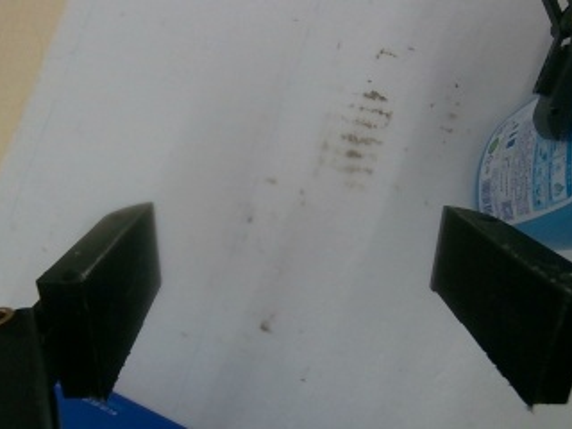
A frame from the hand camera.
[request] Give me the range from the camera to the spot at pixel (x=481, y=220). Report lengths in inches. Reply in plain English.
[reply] Around 3.7 in.
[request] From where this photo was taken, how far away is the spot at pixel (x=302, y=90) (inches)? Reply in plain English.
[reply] The depth is 11.3 in.
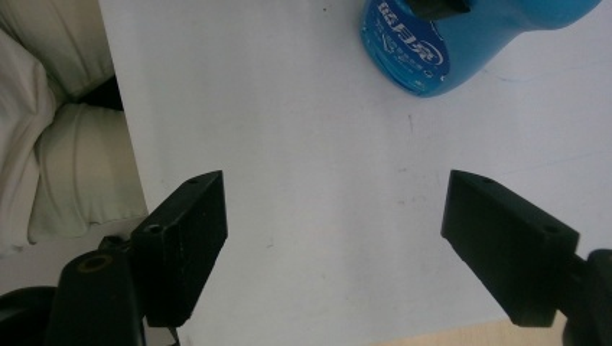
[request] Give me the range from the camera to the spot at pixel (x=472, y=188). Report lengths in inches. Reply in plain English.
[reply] Around 3.4 in.
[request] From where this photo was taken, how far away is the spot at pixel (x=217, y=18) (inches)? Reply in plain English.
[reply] The depth is 10.4 in.
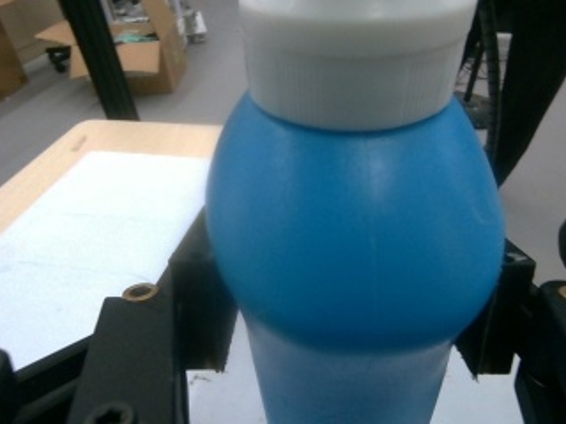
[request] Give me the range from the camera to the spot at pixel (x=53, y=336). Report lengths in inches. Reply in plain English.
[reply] Around 12.2 in.
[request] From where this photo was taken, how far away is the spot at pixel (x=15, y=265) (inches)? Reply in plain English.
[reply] The depth is 14.7 in.
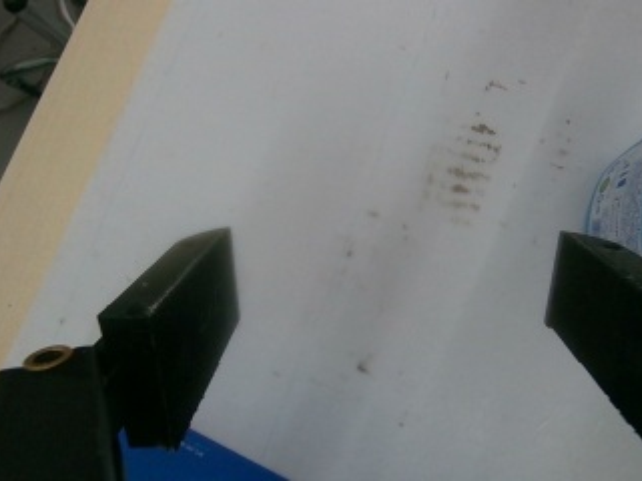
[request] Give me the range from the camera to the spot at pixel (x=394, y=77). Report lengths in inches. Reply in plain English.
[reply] Around 12.2 in.
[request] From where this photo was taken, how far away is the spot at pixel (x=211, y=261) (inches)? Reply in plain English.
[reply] The depth is 3.6 in.
